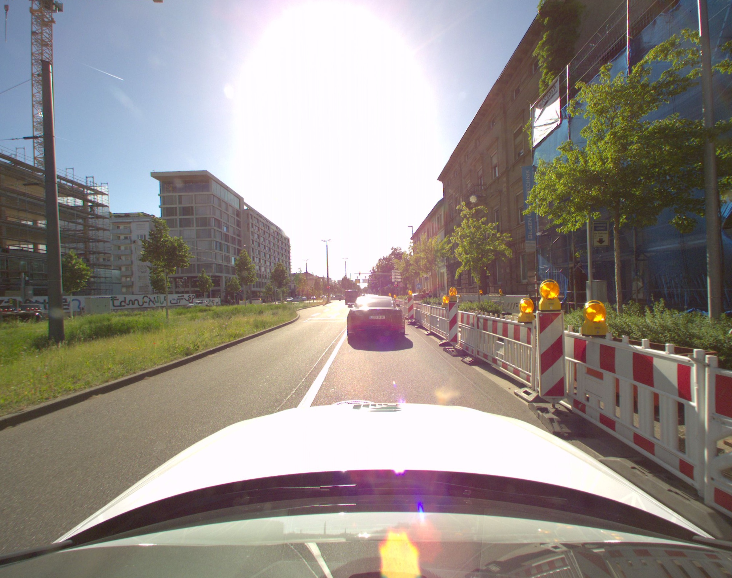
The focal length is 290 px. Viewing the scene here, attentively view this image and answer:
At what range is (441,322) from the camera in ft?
30.0

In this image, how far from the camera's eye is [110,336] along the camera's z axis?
35.7 ft

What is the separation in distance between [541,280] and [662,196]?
7640 millimetres

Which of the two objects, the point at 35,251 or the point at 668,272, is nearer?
the point at 668,272

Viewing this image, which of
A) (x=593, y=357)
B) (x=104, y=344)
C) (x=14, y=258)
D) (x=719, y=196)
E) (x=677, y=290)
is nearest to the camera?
(x=593, y=357)

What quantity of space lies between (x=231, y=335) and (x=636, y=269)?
1304cm

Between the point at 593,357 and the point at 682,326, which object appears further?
the point at 682,326

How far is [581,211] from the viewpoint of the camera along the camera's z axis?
711cm

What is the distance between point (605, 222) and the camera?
8354 mm

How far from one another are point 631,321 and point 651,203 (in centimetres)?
287

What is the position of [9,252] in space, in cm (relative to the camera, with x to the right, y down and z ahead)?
(-4566, -461, 3880)

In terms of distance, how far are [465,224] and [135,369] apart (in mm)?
14756

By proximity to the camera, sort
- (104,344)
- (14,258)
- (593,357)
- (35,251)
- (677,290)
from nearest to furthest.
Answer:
(593,357) → (677,290) → (104,344) → (14,258) → (35,251)

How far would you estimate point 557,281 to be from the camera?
14538mm

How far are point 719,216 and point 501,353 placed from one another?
6.16 meters

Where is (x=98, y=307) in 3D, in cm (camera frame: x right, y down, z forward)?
(-2710, 191, 3036)

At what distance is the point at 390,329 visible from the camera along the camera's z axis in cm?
874

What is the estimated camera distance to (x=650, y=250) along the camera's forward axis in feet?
27.0

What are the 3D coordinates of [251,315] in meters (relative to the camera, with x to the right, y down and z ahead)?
(-6.63, 1.56, 17.15)

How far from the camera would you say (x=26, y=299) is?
28.8 metres

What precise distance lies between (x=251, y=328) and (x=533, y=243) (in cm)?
1318

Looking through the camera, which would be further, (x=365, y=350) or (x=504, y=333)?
(x=365, y=350)

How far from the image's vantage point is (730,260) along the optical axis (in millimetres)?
7437
